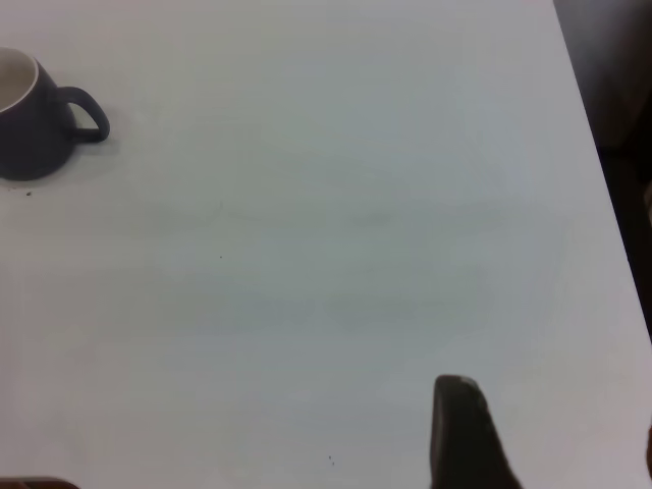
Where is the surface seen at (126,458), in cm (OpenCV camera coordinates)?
(-13.7, 14.9, 44.4)

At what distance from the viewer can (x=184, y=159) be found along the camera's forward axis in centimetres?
56.7

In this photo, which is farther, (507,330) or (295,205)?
(295,205)

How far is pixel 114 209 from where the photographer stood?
1.778ft

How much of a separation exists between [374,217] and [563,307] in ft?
0.557

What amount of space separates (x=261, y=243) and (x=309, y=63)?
0.209m

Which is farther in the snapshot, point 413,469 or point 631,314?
point 631,314

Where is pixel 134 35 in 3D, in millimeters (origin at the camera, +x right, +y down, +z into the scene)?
(-189, -220, 638)

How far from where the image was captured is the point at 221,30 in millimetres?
642

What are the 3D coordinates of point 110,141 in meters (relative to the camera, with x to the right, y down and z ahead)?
(-0.194, -0.101, 0.576)

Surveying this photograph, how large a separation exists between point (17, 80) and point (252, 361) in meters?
0.304

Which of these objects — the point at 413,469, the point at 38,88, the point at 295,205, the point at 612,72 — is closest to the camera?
the point at 413,469

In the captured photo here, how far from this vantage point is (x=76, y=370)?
47.4cm

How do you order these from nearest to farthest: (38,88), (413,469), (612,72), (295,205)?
(413,469), (38,88), (295,205), (612,72)

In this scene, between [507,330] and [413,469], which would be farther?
[507,330]

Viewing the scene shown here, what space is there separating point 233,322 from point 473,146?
0.273 metres

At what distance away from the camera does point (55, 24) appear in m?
0.644

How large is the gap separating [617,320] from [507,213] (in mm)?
122

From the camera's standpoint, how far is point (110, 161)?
566 millimetres

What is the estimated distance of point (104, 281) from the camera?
0.509m

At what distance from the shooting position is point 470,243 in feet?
1.726

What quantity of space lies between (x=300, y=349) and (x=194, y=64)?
12.45 inches

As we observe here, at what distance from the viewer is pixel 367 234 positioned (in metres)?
0.530
